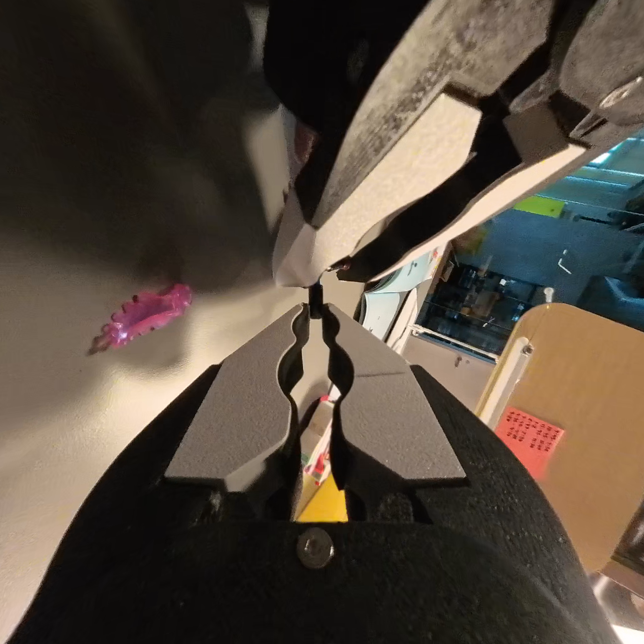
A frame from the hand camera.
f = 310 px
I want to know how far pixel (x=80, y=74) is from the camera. 0.063 meters.
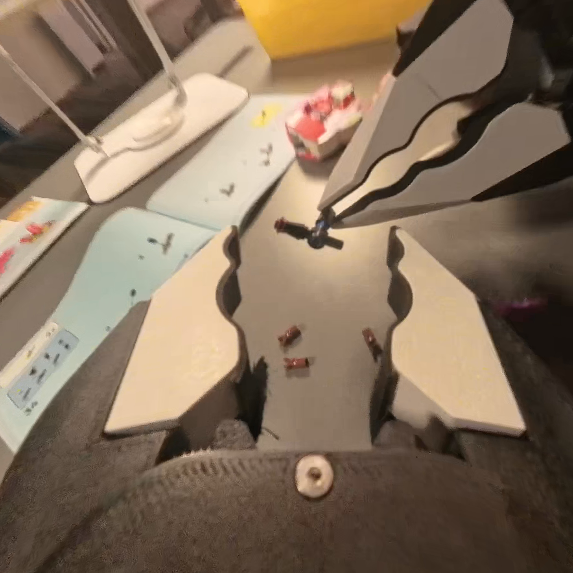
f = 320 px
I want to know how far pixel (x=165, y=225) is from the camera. 0.271 meters.
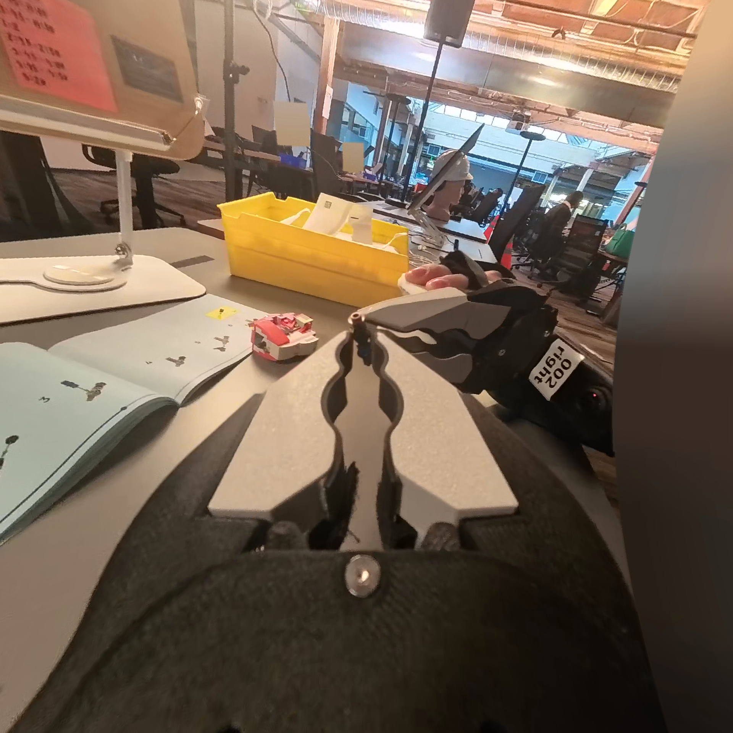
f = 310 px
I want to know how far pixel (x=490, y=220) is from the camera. 4.608 meters.
